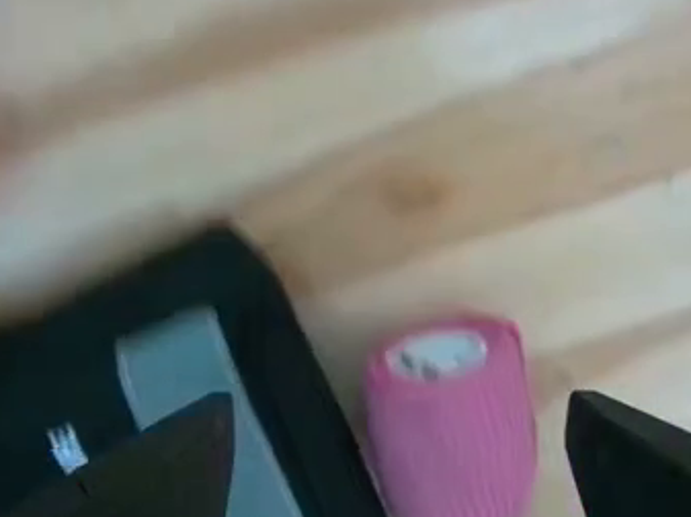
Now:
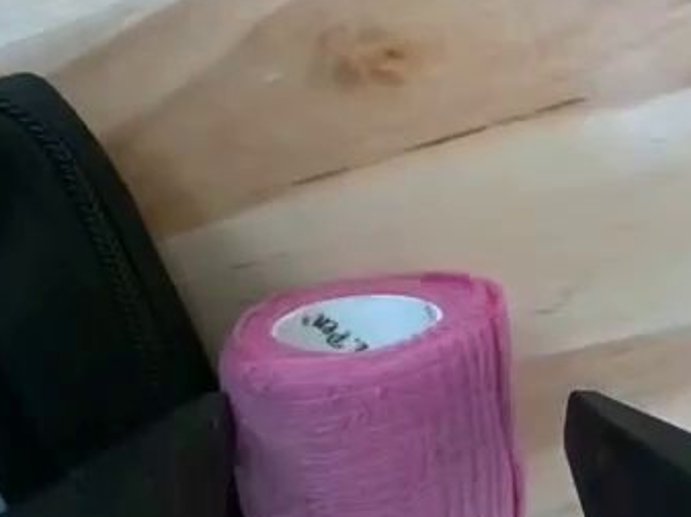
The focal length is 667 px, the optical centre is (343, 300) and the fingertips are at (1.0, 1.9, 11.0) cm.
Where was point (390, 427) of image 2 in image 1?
[465, 417]
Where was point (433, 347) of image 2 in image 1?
[486, 370]
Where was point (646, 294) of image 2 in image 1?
[588, 313]
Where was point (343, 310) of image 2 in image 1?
[425, 342]
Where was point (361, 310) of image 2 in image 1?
[436, 342]
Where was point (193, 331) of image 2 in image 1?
[317, 362]
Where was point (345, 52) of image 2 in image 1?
[404, 191]
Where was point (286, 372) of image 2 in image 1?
[406, 391]
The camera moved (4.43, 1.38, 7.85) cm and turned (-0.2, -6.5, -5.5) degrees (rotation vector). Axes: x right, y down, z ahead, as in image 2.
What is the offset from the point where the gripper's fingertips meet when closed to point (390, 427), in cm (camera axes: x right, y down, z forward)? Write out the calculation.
Same point in image 1: (465, 417)
Lens distortion: small
With the camera's turn undone = (465, 417) rotated by (0.2, 6.5, 5.5) degrees = (533, 433)
Disparity in x = 533 − 390 = 143 px
Pixels from centre = 533 − 343 = 190 px
Depth = (focal length × move right − pixels from centre × move ahead) ÷ disparity = (667 × 4.43 − 190 × 7.85) ÷ 143 = (2954.81 − 1491.5) ÷ 143 = 1463.31 ÷ 143 = 10.2 cm
Right of the camera = (x − centre x) × depth ÷ focal length = (390 − 343) × 10.2 ÷ 667 = 0.7 cm
Down from the camera = (y − centre y) × depth ÷ focal length = (427 − 300) × 10.2 ÷ 667 = 1.9 cm
From the fingertips = (right, down, depth) − fingertips = (0.7, 1.9, 10.2) − (1.0, 1.9, 11.0) = (-0.3, 0.0, -0.8) cm
Between the fingers? yes
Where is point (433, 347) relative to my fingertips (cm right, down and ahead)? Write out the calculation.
Same point in image 1: (486, 370)
Lens distortion: small
With the camera's turn undone = (486, 370) rotated by (0.2, 6.5, 5.5) degrees = (560, 387)
Disparity in x = 560 − 433 = 127 px
Pixels from centre = 560 − 343 = 217 px
Depth = (focal length × move right − pixels from centre × move ahead) ÷ disparity = (667 × 4.43 − 217 × 7.85) ÷ 127 = (2954.81 − 1703.45) ÷ 127 = 1251.36 ÷ 127 = 9.9 cm
Right of the camera = (x − centre x) × depth ÷ focal length = (433 − 343) × 9.9 ÷ 667 = 1.3 cm
Down from the camera = (y − centre y) × depth ÷ focal length = (347 − 300) × 9.9 ÷ 667 = 0.7 cm
From the fingertips = (right, down, depth) − fingertips = (1.3, 0.7, 9.9) − (1.0, 1.9, 11.0) = (0.3, -1.2, -1.1) cm
Between the fingers? maybe
